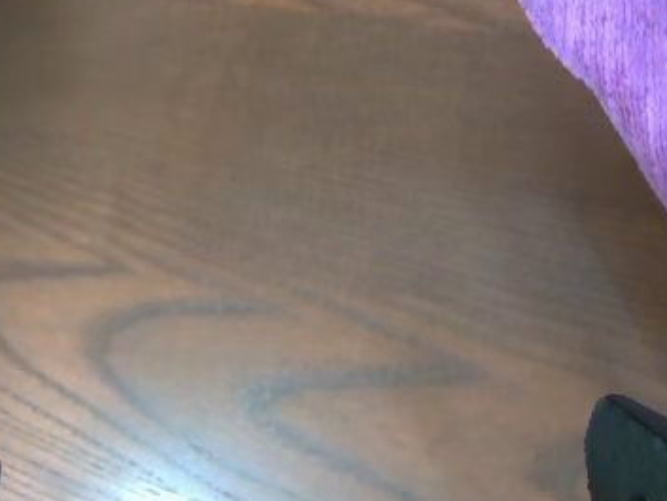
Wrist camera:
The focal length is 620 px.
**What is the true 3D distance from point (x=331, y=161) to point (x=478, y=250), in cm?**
9.0 cm.

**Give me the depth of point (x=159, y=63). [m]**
0.372 m.

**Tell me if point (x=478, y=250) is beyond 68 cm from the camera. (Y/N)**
N.

